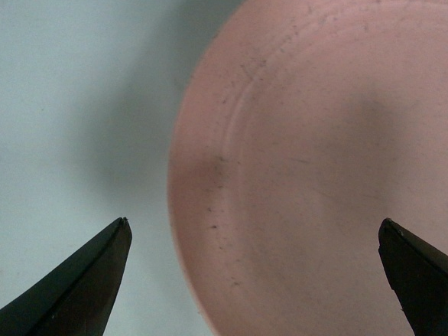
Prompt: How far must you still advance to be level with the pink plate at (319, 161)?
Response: 59 mm

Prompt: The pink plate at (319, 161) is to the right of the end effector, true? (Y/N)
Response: Y

